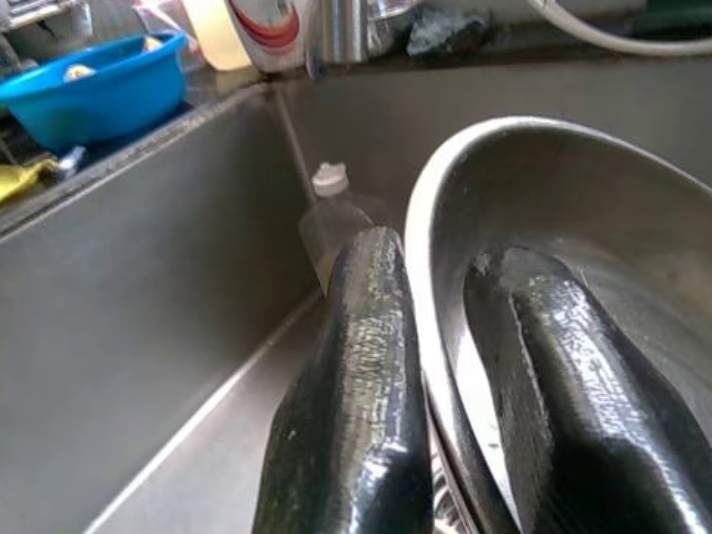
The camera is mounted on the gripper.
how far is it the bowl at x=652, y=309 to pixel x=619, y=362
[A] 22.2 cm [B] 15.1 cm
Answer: [B]
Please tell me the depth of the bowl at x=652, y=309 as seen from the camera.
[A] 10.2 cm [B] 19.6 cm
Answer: [B]
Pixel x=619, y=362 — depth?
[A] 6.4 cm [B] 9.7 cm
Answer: [A]
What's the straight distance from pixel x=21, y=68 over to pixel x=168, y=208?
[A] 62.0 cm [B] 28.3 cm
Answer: [B]
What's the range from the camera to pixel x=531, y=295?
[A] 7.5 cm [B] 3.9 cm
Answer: [A]
